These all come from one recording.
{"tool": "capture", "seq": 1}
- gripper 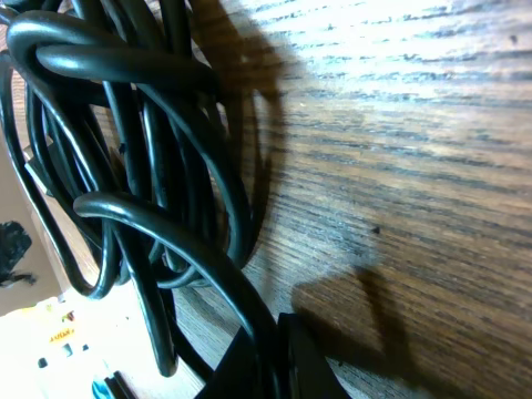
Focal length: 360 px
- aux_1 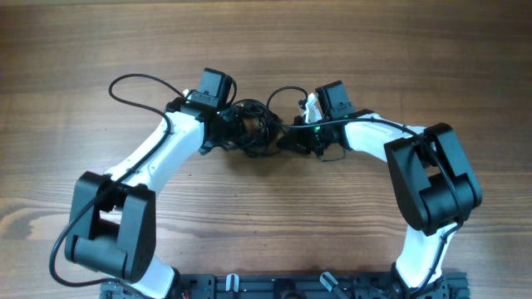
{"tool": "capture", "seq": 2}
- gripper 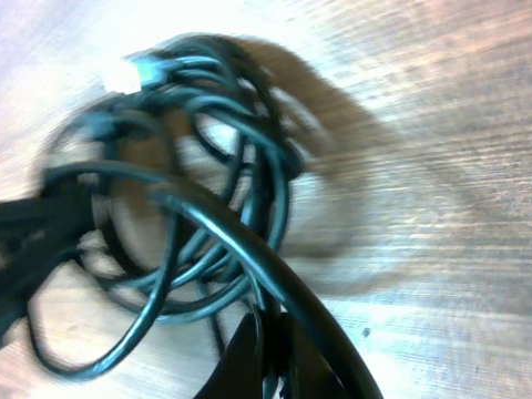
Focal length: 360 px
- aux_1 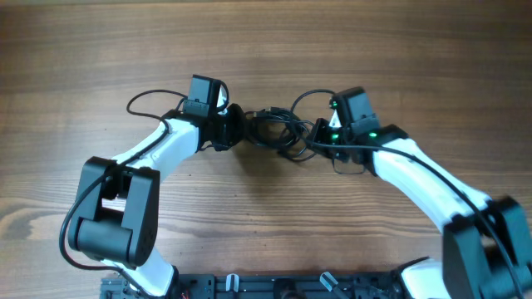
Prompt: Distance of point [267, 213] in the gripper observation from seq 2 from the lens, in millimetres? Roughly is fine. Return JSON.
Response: {"result_mm": 146}

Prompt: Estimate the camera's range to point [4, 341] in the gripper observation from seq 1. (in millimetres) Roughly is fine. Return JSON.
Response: {"result_mm": 1842}

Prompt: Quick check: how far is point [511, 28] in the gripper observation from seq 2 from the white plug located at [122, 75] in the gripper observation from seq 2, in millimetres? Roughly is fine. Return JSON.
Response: {"result_mm": 195}

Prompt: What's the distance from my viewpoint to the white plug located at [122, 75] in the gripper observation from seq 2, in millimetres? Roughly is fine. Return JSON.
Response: {"result_mm": 215}

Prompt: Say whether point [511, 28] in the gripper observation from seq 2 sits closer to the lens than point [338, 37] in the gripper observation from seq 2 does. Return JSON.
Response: {"result": true}

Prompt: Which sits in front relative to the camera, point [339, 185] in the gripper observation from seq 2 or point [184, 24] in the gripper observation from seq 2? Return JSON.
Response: {"result": "point [339, 185] in the gripper observation from seq 2"}

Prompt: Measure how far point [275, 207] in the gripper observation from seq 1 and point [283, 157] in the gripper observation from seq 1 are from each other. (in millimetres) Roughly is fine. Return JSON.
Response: {"result_mm": 14}

